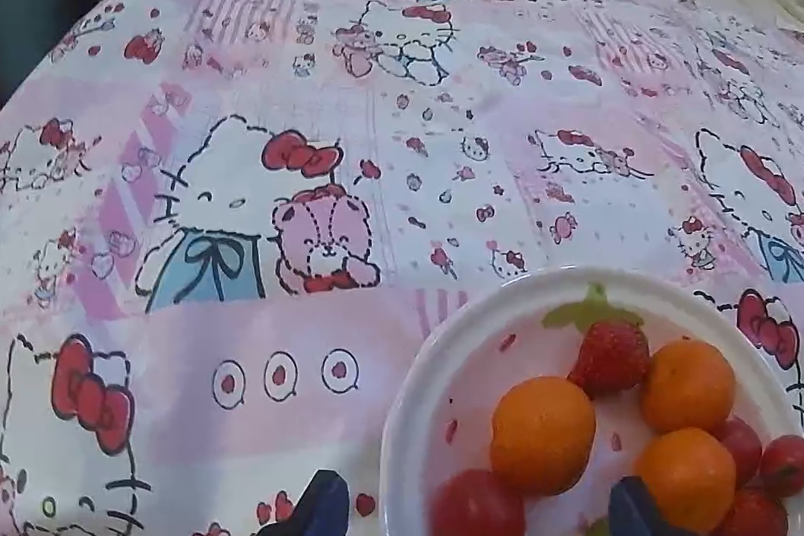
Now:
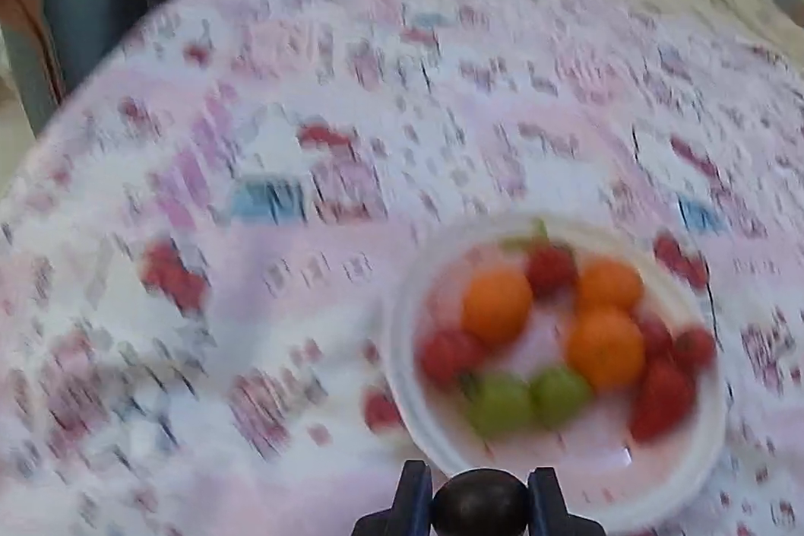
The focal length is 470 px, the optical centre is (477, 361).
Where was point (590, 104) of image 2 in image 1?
[643, 100]
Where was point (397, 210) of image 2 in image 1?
[395, 270]
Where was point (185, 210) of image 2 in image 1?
[106, 288]
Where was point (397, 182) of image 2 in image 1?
[395, 224]
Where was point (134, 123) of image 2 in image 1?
[57, 155]
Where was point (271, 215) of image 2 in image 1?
[216, 290]
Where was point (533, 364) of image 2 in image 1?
[587, 496]
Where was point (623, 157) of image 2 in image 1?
[690, 175]
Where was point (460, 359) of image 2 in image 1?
[493, 532]
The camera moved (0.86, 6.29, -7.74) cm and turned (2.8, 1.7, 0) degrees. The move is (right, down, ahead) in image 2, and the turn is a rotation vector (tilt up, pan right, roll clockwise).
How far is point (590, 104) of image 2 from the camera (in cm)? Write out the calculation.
Same point in image 1: (643, 100)
Lens distortion: too large to triangulate
Depth by eye ~ 39.5 cm
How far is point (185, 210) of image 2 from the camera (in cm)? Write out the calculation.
Same point in image 1: (106, 288)
Lens distortion: too large to triangulate
Depth by eye ~ 22.2 cm
